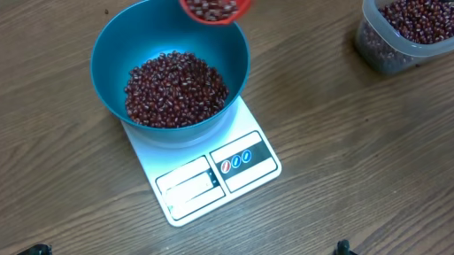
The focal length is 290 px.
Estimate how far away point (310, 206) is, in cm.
35.0
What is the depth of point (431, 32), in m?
0.388
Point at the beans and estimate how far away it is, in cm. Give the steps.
Pixel: (177, 88)
Endpoints: (125, 89), (227, 89)
Span in the image = 227 - 125 = 102 px
Physical span ≈ 12.6 cm
Depth = focal length × physical span / span in the image = 290 × 12.6 / 102 = 35.8 cm
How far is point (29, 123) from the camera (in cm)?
39.6
